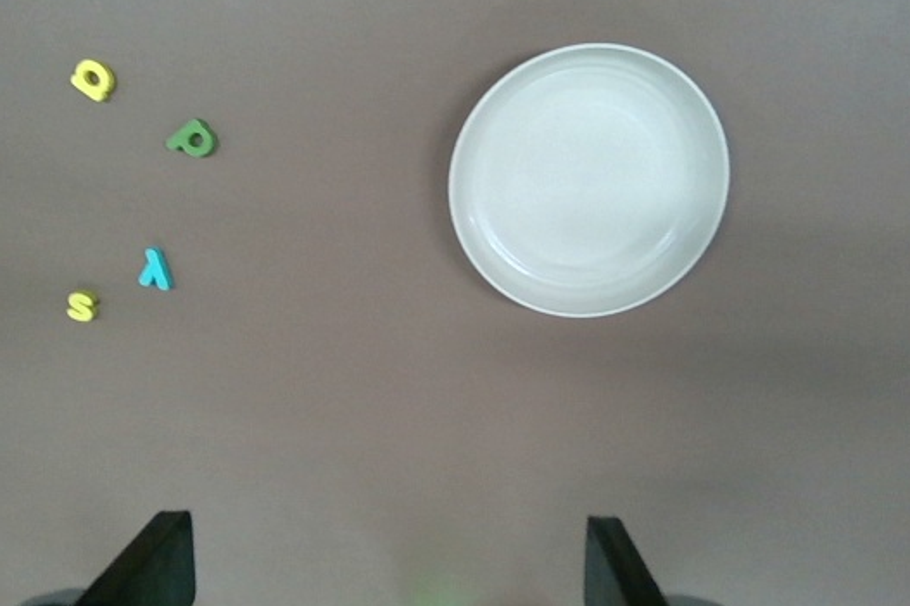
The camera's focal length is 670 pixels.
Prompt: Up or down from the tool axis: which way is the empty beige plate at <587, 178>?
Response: It's up in the gripper's frame.

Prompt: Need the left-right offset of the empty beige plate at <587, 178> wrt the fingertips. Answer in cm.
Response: It's 12.4 centimeters to the right.

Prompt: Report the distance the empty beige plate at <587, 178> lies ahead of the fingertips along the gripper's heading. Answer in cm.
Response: It's 34.5 centimeters.

